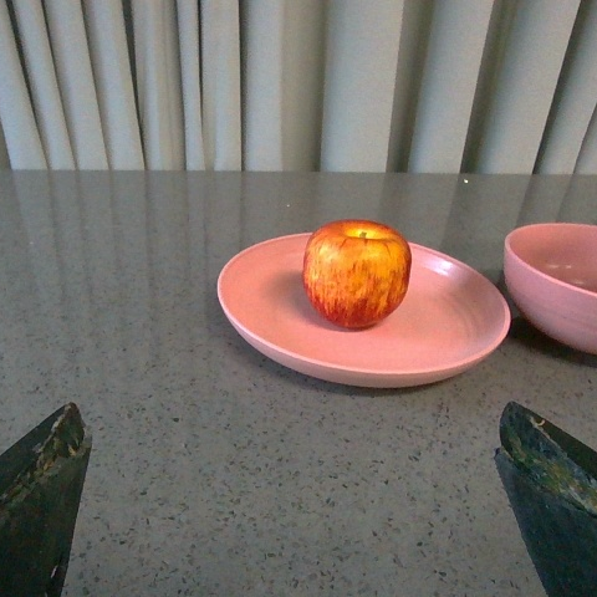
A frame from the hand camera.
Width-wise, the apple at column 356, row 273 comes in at 6.6 centimeters.
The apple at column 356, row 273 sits 30.3 centimeters from the camera.
